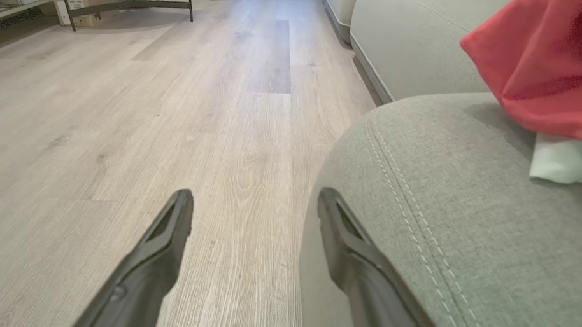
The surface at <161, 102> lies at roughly 1062 mm from the camera.
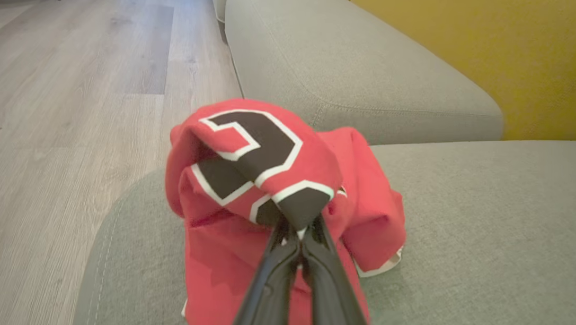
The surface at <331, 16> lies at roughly 868 mm from the camera.
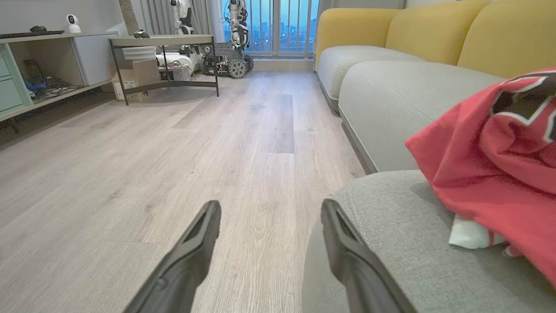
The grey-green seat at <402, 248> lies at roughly 239 mm from the camera.
